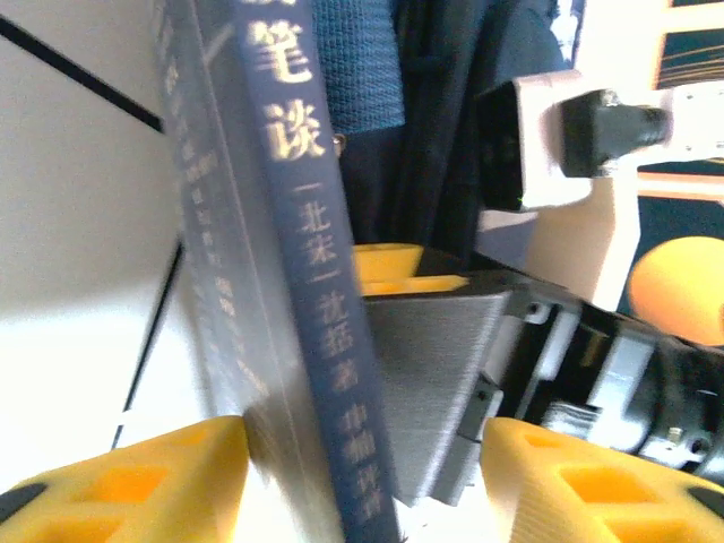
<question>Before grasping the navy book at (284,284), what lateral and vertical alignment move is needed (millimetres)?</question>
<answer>left: 11 mm, up: 47 mm</answer>
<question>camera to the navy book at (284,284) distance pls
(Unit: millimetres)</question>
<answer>55 mm</answer>
